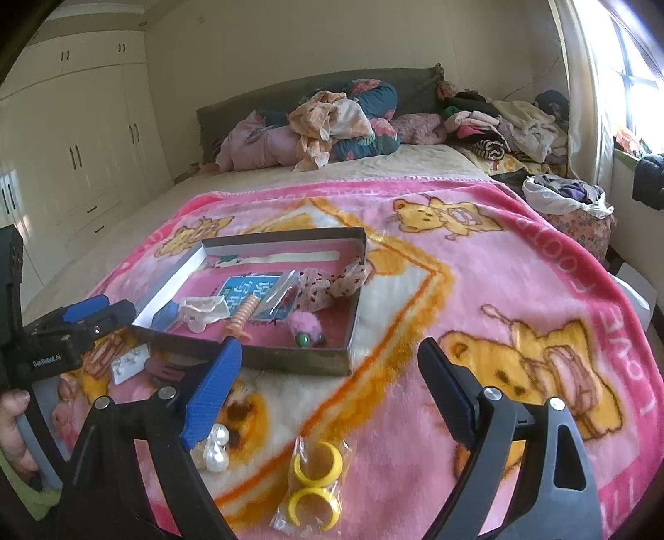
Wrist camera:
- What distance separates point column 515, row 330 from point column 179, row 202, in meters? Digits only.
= 1.298
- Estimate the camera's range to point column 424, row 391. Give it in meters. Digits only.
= 0.180
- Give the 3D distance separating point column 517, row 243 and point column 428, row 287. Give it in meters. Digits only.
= 0.205
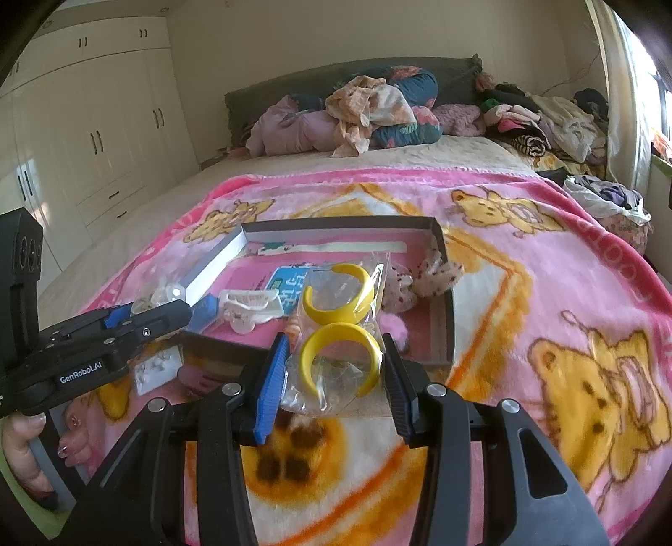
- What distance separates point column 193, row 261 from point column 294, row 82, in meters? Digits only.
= 1.965
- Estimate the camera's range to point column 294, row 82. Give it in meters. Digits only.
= 1.622
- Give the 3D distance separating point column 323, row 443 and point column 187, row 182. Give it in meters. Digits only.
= 1.630
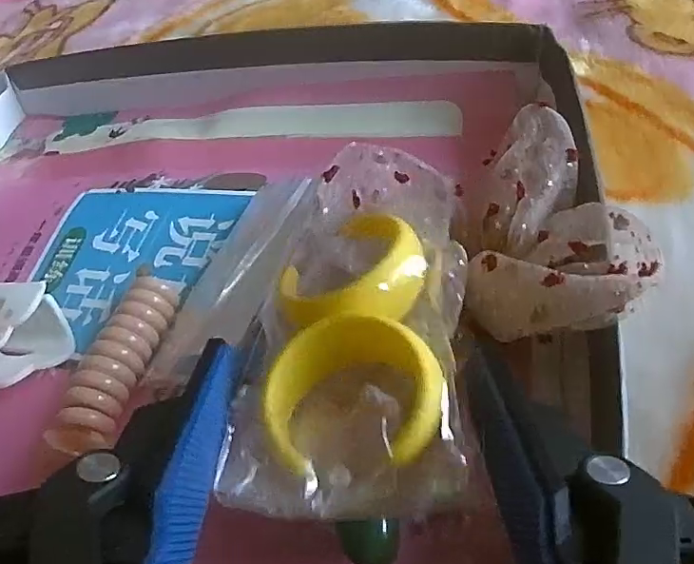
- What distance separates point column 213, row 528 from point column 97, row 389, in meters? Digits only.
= 0.052
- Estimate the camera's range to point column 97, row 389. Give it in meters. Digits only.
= 0.156
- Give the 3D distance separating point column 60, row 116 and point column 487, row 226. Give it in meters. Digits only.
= 0.262
